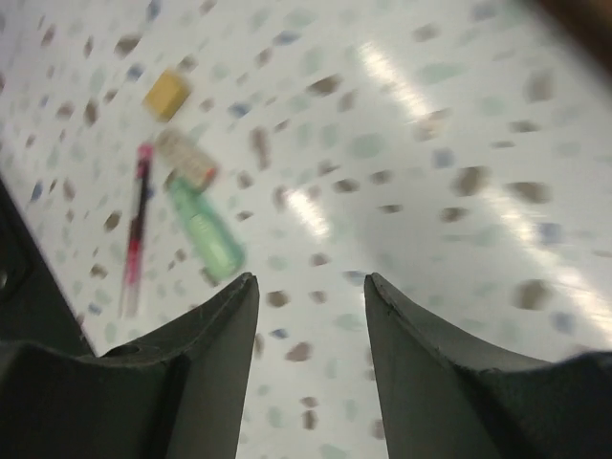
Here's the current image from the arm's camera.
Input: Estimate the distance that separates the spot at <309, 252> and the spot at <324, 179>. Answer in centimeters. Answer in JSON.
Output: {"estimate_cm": 5.0}
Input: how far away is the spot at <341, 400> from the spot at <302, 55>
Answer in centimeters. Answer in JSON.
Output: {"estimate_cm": 23.1}
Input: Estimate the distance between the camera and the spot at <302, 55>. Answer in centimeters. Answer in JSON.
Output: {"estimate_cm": 25.2}
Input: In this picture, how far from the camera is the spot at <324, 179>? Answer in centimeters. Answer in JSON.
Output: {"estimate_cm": 24.8}
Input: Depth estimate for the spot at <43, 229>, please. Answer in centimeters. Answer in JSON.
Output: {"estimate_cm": 35.2}
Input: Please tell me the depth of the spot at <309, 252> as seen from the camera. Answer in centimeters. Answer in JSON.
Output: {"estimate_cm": 25.3}
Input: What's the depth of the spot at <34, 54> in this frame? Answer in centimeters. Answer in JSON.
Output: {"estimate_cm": 35.2}
